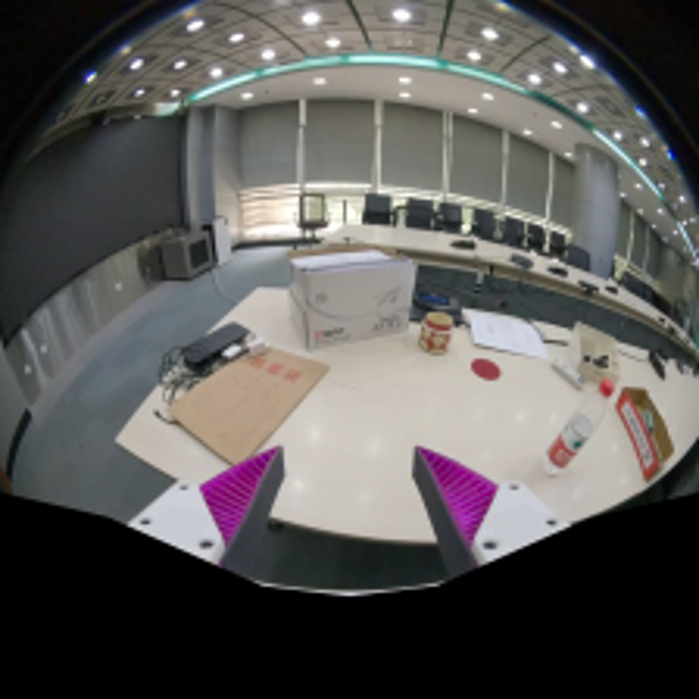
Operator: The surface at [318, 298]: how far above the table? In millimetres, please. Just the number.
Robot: 149
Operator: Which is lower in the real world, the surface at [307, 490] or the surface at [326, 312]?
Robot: surface at [307, 490]
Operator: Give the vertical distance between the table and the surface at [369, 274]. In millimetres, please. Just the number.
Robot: 199
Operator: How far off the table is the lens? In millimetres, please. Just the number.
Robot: 422
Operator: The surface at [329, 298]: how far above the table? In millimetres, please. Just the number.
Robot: 145
